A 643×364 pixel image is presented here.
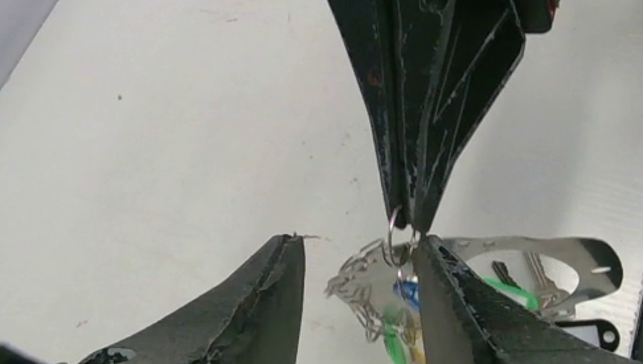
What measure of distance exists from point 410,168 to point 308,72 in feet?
1.131

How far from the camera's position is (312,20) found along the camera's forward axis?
21.28 inches

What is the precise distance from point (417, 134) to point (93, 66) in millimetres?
540

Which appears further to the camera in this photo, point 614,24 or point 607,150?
point 614,24

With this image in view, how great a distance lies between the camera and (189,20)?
604 mm

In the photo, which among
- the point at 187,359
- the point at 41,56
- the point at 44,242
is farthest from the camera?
the point at 41,56

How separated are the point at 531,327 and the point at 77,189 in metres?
0.550

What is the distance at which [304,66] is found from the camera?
51.9 cm

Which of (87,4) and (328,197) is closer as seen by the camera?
(328,197)

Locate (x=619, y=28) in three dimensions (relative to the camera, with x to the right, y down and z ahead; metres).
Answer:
(0.226, -0.116, 0.415)

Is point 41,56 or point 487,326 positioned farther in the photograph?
point 41,56

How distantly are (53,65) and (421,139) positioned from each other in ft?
1.947

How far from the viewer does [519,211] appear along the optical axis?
1.282 feet

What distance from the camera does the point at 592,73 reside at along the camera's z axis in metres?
0.410

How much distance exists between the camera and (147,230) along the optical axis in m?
0.513

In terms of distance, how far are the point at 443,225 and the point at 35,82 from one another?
19.66 inches

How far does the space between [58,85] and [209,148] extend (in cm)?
23.2

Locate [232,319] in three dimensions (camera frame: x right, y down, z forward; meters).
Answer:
(-0.013, 0.021, 0.089)

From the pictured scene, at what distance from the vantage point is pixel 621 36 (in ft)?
1.353

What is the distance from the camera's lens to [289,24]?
0.549 m

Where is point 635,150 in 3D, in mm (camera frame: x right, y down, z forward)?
(215, -22, 376)

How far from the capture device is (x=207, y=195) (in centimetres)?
50.3

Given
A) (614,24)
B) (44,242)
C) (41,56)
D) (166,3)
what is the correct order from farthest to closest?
(41,56) → (166,3) → (44,242) → (614,24)
